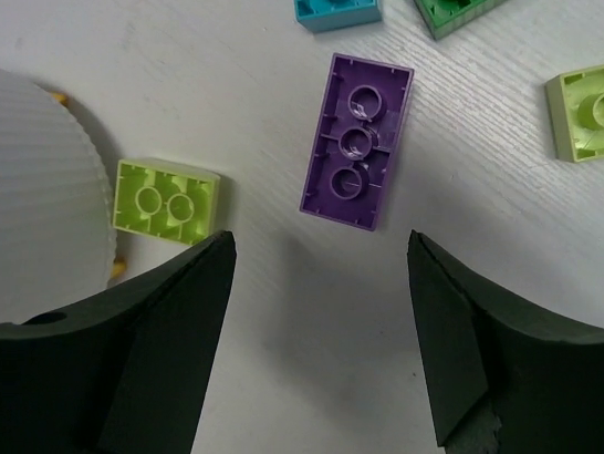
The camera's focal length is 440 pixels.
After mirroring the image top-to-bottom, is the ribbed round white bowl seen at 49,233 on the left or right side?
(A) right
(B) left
B
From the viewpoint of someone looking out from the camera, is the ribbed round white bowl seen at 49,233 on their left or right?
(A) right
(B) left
B
